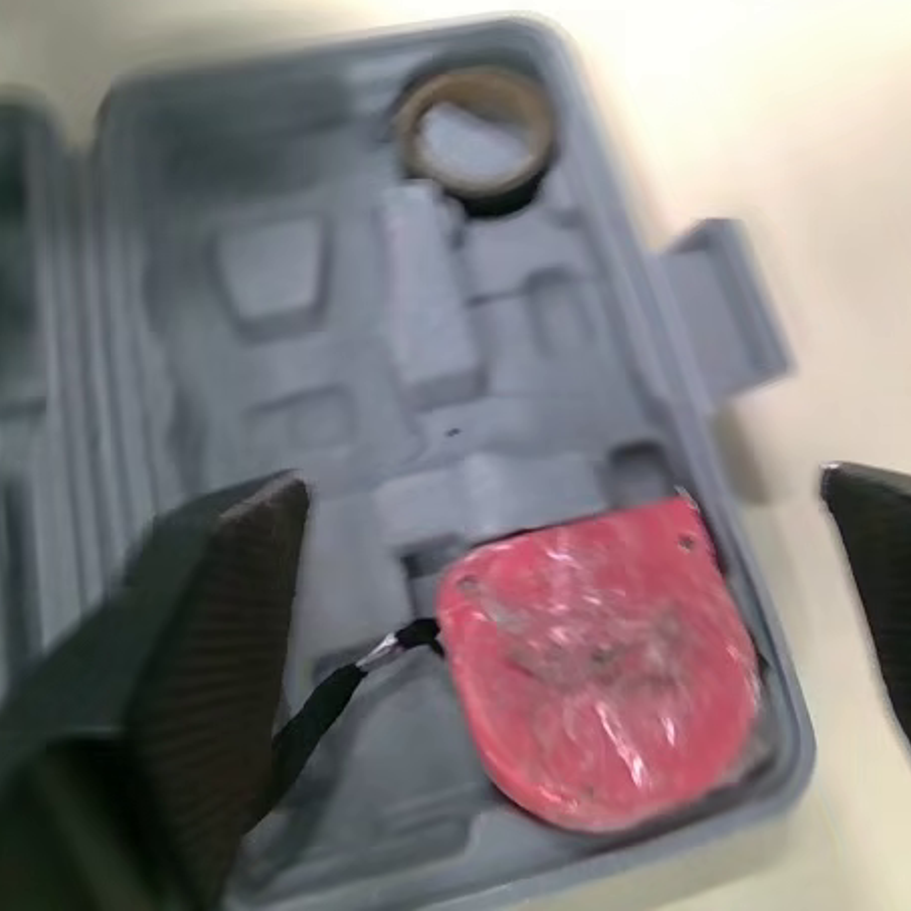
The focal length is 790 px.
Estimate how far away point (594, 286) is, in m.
0.189
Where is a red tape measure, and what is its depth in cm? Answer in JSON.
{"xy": [608, 680], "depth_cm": 15.0}
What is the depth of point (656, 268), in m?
0.182
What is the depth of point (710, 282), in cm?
17.3
